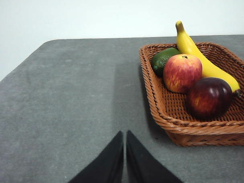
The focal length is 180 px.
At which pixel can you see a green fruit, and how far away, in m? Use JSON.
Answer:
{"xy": [162, 60], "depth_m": 0.379}

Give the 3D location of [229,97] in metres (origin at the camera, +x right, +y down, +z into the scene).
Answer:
(0.153, 0.009, 0.260)

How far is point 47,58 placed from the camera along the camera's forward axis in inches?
21.37

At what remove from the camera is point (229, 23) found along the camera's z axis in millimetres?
682

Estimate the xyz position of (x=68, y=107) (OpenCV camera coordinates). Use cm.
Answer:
(-9.9, 3.0, 33.9)

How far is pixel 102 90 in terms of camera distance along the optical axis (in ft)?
1.262

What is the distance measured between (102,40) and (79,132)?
0.473 metres

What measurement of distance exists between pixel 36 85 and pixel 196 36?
58.8 centimetres

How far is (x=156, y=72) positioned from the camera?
0.390 metres

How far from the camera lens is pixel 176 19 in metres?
0.671

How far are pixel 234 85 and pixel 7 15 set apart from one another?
0.739 metres

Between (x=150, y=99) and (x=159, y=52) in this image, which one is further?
(x=159, y=52)

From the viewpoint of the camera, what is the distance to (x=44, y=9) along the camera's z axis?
2.129 ft

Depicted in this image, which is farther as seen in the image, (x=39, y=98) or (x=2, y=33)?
(x=2, y=33)

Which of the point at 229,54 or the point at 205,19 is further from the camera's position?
the point at 205,19

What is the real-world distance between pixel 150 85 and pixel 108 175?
22.4 centimetres

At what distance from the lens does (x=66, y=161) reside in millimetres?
242

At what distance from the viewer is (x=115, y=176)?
0.087 m
